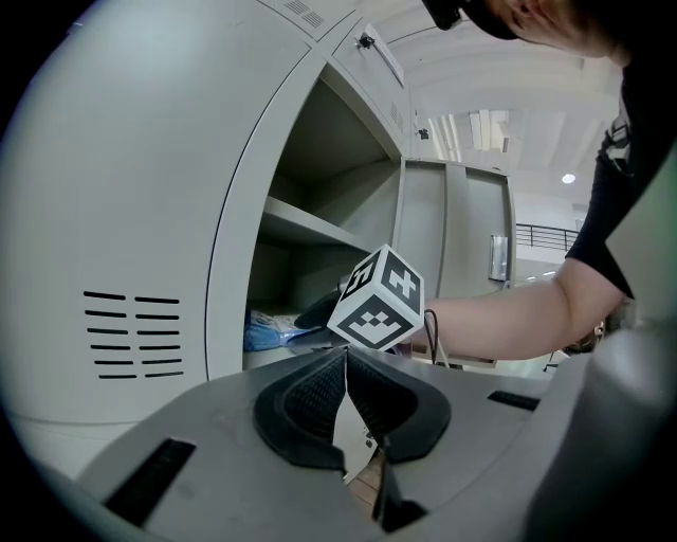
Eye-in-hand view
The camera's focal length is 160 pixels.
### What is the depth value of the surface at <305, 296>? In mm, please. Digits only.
490

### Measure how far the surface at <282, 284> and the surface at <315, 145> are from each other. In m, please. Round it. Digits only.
0.46

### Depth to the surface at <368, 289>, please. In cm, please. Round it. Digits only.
12

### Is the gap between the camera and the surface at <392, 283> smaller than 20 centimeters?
yep

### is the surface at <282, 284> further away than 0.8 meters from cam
nope

